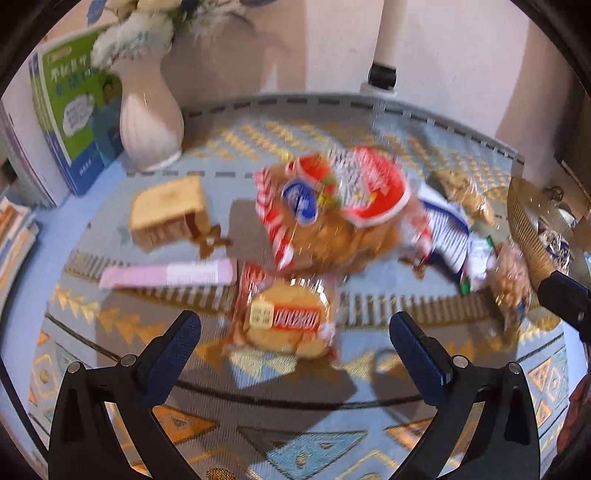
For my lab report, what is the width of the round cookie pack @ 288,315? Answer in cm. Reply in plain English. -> Width-wise, the round cookie pack @ 288,315 comes in at 6.4 centimetres.
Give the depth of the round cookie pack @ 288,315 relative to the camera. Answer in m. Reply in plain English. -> The estimated depth of the round cookie pack @ 288,315 from the camera is 0.130 metres.
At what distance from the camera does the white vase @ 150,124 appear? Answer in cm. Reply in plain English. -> Measured from the camera, the white vase @ 150,124 is 20.5 centimetres away.
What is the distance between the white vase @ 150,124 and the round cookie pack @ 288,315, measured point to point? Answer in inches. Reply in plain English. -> Straight-line distance, the white vase @ 150,124 to the round cookie pack @ 288,315: 10.4 inches.
